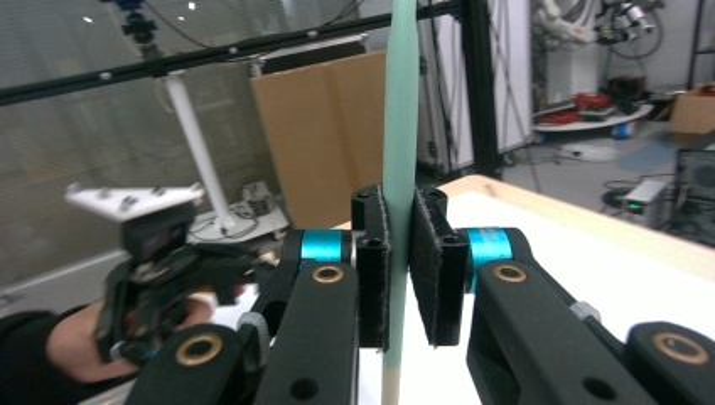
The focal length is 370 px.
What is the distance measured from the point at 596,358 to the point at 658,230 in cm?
184.8

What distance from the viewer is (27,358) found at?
11.51 inches

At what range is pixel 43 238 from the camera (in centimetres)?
234.8

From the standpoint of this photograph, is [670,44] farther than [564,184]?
Yes

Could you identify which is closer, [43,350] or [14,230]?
[43,350]

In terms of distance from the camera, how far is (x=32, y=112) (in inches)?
85.25

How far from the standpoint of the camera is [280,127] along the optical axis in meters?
1.80

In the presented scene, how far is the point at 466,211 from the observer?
1.997 feet

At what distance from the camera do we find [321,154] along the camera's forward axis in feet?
6.22

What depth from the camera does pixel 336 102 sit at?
1.84 metres

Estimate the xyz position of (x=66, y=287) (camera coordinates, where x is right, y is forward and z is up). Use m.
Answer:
(-1.793, 2.235, -0.530)

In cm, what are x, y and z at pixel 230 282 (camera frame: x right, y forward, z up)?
(-10.1, 28.8, -6.4)

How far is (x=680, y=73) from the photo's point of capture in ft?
8.38

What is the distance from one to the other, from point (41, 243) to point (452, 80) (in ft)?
8.84

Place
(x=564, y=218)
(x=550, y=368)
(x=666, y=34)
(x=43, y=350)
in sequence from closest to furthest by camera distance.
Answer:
(x=550, y=368), (x=43, y=350), (x=564, y=218), (x=666, y=34)

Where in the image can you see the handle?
[400, 169]

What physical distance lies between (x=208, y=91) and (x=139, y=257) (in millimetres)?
2601

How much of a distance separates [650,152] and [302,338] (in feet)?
9.11
